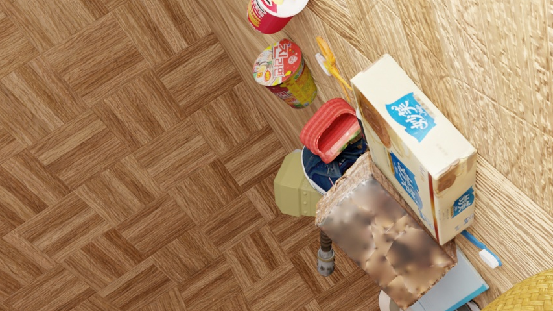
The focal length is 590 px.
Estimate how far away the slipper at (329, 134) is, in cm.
100.6
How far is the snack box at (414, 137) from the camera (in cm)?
69.2
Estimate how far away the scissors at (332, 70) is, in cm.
92.3
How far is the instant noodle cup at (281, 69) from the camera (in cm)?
113.6
